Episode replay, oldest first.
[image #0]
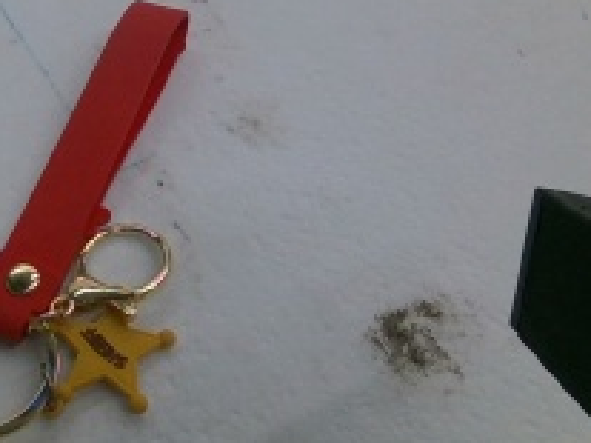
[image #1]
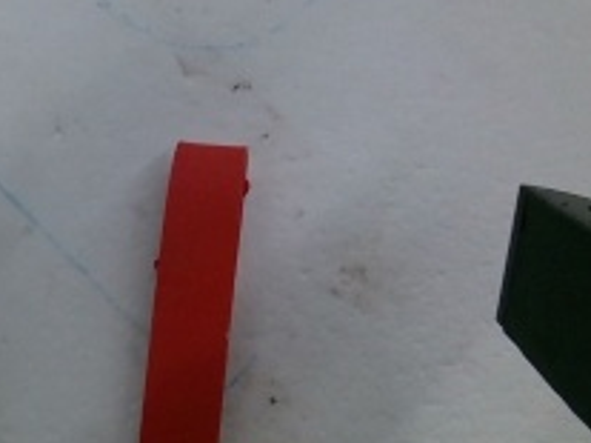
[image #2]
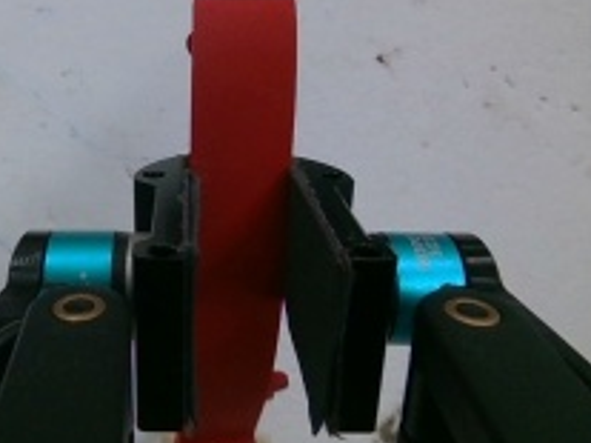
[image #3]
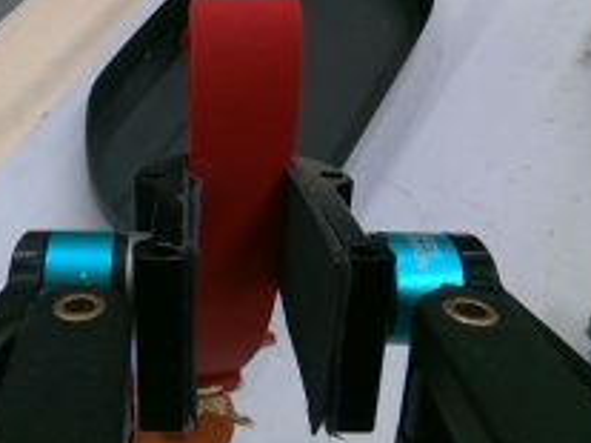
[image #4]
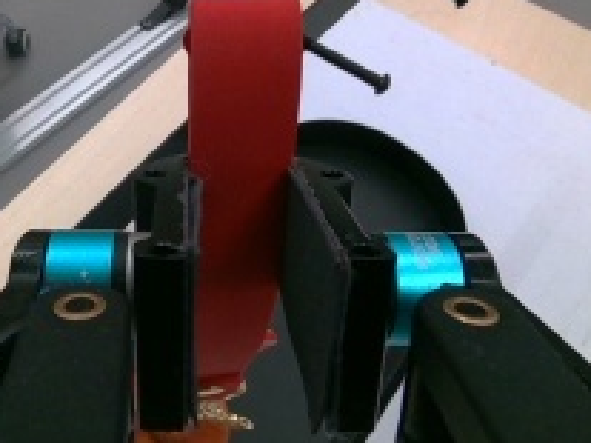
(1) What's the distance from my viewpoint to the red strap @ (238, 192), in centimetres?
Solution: The distance from the camera to the red strap @ (238, 192) comes out to 10.2 cm.
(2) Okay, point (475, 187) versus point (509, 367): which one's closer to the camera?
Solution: When point (475, 187) and point (509, 367) are compared by distance to the camera, the closer is point (509, 367).
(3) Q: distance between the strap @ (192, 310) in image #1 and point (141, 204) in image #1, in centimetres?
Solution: A string stretched from the strap @ (192, 310) in image #1 to point (141, 204) in image #1 would measure 3.2 cm.
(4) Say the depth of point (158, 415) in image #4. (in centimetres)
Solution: The range from the camera to point (158, 415) in image #4 is 8.3 cm.
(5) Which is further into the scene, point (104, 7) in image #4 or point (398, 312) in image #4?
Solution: Between point (104, 7) in image #4 and point (398, 312) in image #4, the greater distance from the camera belongs to point (104, 7) in image #4.
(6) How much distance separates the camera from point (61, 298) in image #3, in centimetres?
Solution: From the lens, point (61, 298) in image #3 is about 6.9 cm away.
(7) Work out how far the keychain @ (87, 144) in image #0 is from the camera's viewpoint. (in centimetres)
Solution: Relative to the camera, the keychain @ (87, 144) in image #0 sits at a depth of 15.9 cm.
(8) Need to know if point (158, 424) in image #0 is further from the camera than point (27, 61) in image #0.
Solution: No
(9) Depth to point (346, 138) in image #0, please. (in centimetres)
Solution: Point (346, 138) in image #0 is at a depth of 19.5 cm.
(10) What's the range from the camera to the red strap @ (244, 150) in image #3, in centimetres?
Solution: The distance from the camera to the red strap @ (244, 150) in image #3 comes out to 9.4 cm.
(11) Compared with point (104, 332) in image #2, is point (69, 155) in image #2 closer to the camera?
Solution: No
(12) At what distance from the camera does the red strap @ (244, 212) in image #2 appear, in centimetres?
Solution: The red strap @ (244, 212) in image #2 is at a depth of 10.3 cm.
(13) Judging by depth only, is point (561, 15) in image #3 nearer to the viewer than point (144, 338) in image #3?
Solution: No
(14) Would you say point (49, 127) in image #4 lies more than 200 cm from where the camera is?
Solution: No
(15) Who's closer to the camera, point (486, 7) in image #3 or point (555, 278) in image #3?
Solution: Looking at point (486, 7) in image #3 and point (555, 278) in image #3, the camera sits closer to point (555, 278) in image #3.
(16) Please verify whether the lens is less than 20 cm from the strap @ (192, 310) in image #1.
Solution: Yes
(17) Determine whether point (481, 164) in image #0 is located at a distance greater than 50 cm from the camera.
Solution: No
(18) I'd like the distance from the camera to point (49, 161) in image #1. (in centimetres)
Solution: The camera is separated from point (49, 161) in image #1 by 14.7 cm.
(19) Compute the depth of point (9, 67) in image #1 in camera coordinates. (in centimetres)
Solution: The range from the camera to point (9, 67) in image #1 is 15.0 cm.
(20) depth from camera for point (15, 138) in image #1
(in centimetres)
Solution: In camera coordinates, point (15, 138) in image #1 has a depth of 14.6 cm.
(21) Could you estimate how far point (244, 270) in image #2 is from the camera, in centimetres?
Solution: Point (244, 270) in image #2 sits 11.0 cm from the camera.
